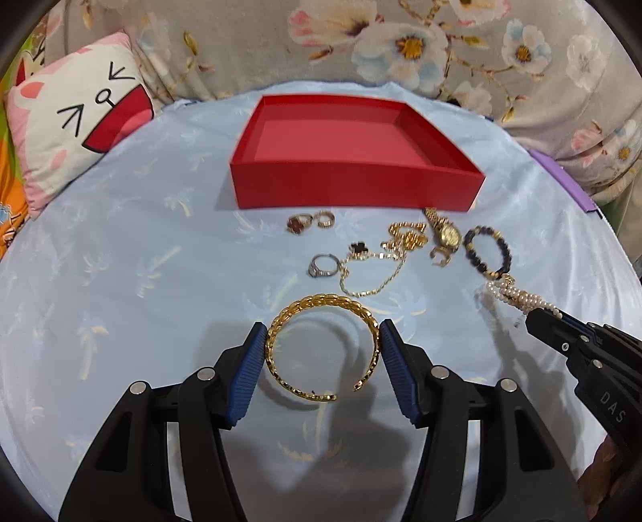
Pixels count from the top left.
Along the camera's viewing axis, point (194, 368) is 0.12 metres out.
Point (343, 353) has a depth from the camera of 0.14 metres.
Point (389, 415) appears at a camera distance of 0.11 metres.
Between point (200, 282) and point (429, 227), the more distant from the lens is point (429, 227).
As far as I can tell, point (373, 387) is 0.12 metres from the camera.
